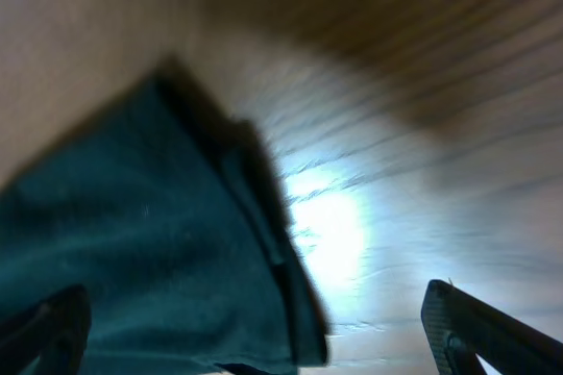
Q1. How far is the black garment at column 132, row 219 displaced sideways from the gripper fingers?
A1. 2.2 in left

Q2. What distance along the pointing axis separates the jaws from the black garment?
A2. Roughly 2.5 in

